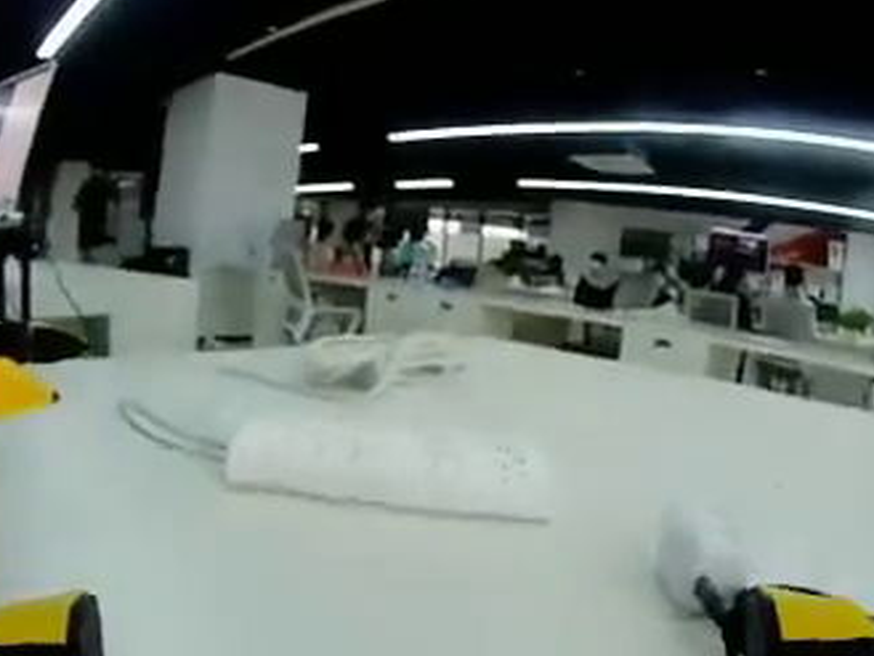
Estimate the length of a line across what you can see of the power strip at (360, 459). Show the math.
Physical size ≈ 20.5 cm
Edge pixels: (229, 440), (552, 487)
Size in pixels = √((552 - 229)² + (487 - 440)²) = 326 px
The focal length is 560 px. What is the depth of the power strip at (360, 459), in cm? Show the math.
Depth = focal length · physical size / size in pixels = 560 · 20.5 / 326 = 35.2 cm
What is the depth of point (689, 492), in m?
0.39
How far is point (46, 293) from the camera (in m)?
1.76
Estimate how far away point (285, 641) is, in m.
0.20
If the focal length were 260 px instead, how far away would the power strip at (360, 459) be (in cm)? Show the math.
Depth = focal length · physical size / size in pixels = 260 · 20.5 / 326 = 16.3 cm
